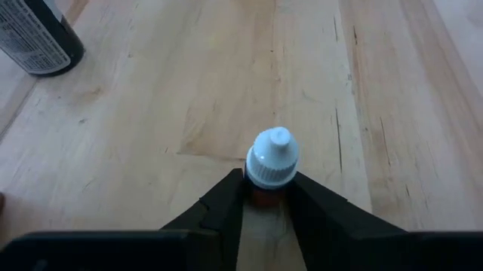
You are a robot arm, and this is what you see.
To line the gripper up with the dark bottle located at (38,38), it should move 111 mm to the left and 61 mm up.
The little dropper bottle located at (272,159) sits 33 mm from the gripper's fingertips.
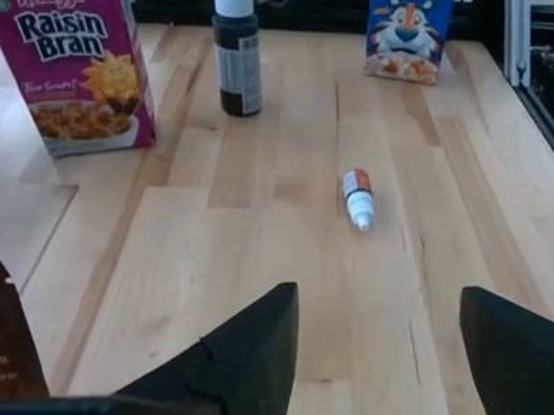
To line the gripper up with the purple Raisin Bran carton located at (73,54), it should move 178 mm to the left and 57 mm up.
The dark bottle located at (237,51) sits 296 mm from the gripper's fingertips.
